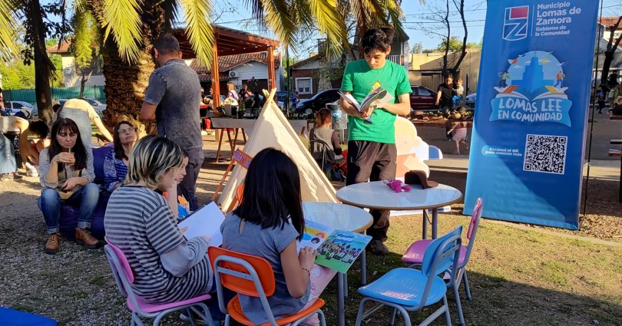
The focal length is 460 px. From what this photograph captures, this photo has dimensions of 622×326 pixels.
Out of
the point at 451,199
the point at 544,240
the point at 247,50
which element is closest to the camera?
the point at 451,199

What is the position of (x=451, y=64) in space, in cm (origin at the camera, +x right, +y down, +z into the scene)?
(1190, -835, 3912)

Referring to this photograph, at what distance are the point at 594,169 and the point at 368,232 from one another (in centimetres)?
578

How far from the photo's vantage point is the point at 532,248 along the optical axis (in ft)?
14.4

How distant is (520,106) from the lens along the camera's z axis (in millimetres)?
4945

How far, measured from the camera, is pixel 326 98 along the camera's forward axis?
24141mm

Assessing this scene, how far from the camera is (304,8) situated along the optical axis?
24.6 ft

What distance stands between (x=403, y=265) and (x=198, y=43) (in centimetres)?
401

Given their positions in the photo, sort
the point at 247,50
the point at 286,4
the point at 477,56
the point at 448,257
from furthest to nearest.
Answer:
the point at 477,56 → the point at 247,50 → the point at 286,4 → the point at 448,257

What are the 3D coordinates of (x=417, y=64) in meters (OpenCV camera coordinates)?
(9.40, -8.71, 41.06)

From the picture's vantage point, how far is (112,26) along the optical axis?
5.68 meters

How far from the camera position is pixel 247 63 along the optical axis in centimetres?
3997

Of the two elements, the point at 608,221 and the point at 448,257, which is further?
the point at 608,221

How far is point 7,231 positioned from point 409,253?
4.82m

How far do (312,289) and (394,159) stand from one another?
7.06 ft

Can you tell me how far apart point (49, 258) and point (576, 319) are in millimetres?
4549

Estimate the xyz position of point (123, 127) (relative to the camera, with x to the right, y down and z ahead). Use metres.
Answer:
(-1.79, -0.34, 4.43)

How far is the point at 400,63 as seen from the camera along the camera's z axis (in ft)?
108

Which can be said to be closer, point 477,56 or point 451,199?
point 451,199

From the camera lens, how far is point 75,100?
23.4 ft

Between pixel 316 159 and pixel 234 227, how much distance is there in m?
6.03

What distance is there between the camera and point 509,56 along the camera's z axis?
495cm
